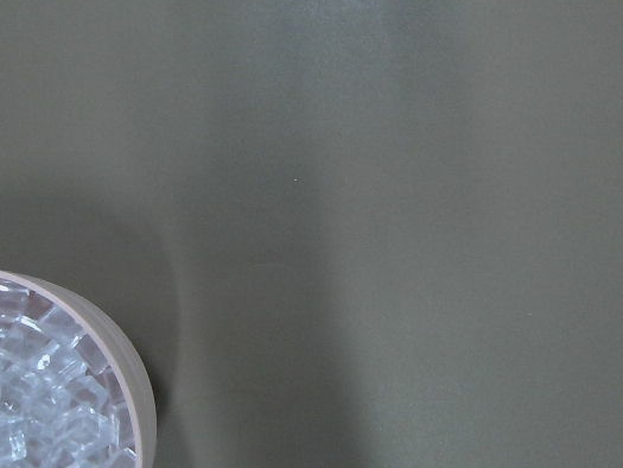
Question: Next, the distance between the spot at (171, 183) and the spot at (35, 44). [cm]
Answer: My estimate is 14.3cm.

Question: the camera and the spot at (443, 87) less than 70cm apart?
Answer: Yes

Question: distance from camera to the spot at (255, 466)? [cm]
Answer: Estimated at 37.8cm.

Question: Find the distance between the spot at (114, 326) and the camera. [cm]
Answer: Roughly 33.3cm.

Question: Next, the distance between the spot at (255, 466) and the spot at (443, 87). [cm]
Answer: Around 28.6cm, point to point.

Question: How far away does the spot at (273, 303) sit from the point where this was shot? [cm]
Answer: About 37.6cm.

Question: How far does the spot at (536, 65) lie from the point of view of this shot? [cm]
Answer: The camera is 35.6cm from the spot at (536, 65).

